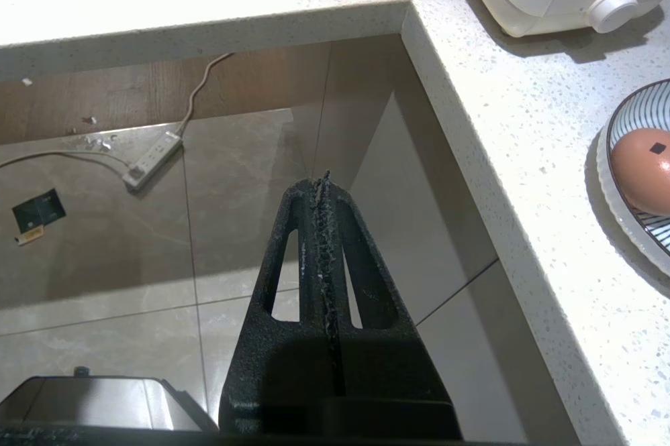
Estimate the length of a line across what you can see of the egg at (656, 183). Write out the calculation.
Actual size ≈ 5.3 cm
Edges: (656, 129), (656, 214)
Size in the image = 214 - 129 = 85 px
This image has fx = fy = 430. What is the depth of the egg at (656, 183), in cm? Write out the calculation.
Depth = focal length * actual size / size in the image = 430 * 5.3 / 85 = 26.8 cm
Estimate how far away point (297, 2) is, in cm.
38.0
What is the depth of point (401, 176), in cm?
52.5
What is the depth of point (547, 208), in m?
0.295
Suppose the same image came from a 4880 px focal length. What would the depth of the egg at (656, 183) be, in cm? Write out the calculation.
Depth = focal length * actual size / size in the image = 4880 * 5.3 / 85 = 304.3 cm
